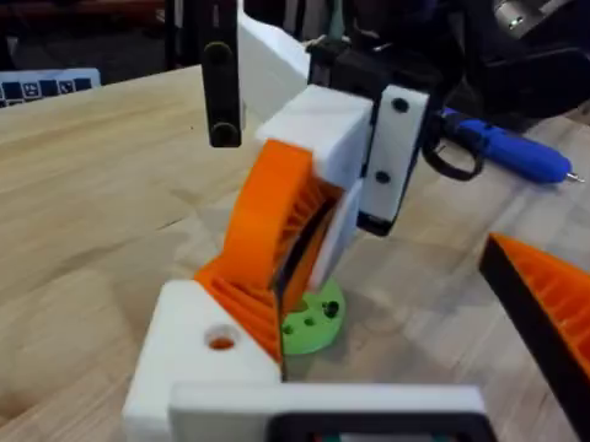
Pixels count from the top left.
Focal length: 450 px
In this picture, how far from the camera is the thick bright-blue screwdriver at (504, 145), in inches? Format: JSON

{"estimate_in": 24.6}

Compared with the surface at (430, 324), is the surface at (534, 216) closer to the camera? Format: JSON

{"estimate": false}

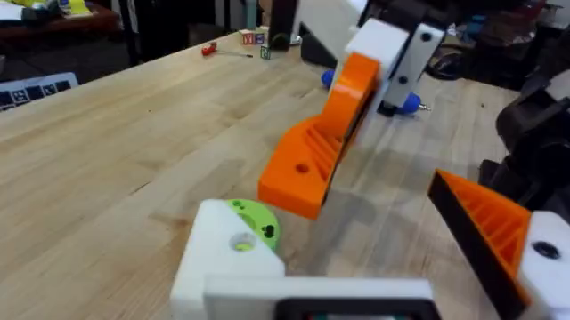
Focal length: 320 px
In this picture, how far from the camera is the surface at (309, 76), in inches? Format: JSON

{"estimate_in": 29.9}

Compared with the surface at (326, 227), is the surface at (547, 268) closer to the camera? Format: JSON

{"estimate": true}

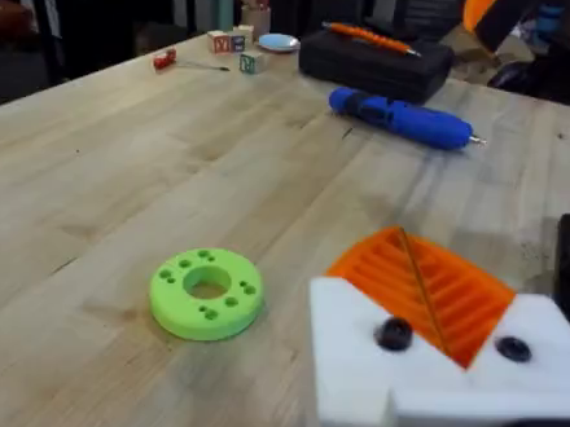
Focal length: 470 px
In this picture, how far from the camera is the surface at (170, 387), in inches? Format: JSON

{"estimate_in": 12.5}

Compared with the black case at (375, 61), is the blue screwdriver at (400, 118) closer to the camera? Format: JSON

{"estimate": true}

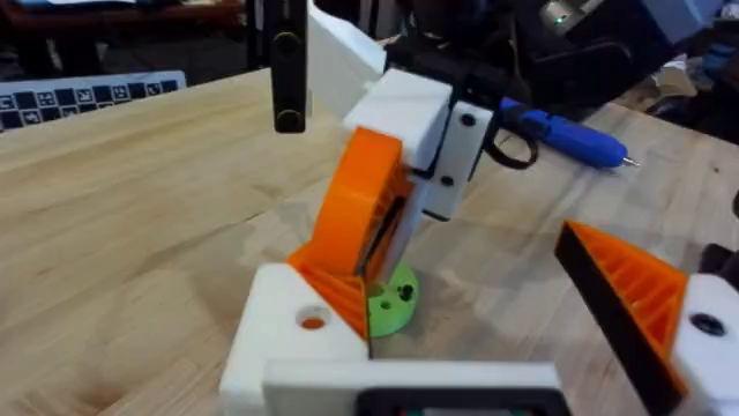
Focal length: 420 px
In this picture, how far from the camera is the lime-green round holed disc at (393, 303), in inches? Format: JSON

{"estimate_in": 13.3}

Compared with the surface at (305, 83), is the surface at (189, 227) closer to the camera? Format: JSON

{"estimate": false}

